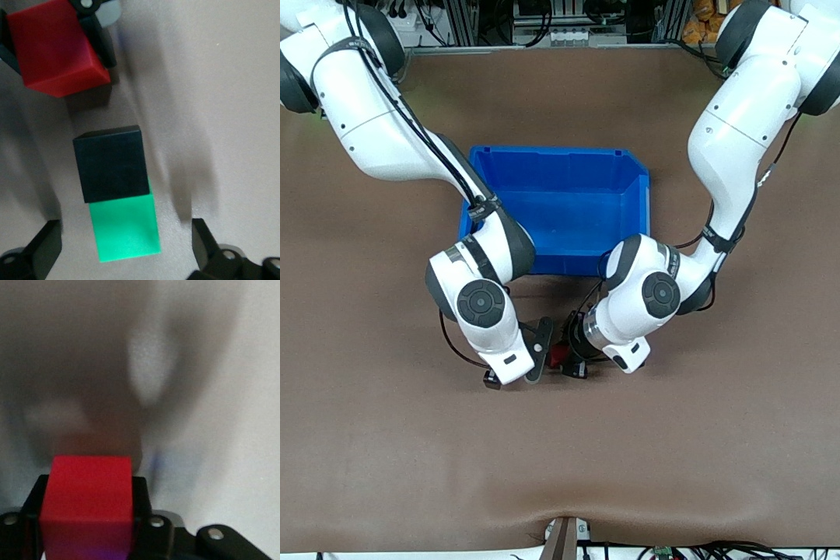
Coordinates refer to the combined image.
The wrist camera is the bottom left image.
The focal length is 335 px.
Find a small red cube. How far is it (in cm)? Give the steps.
Position in the image: (89, 514)
Edges: (41, 515), (132, 515)
Apparent span = 132 − 41 = 91 px
True span ≈ 3.3 cm
Depth = focal length × true span / apparent span = 335 × 3.3 / 91 = 12.1 cm
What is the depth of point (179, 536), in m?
0.116
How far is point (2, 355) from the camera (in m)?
0.116
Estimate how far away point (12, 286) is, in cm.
10.1
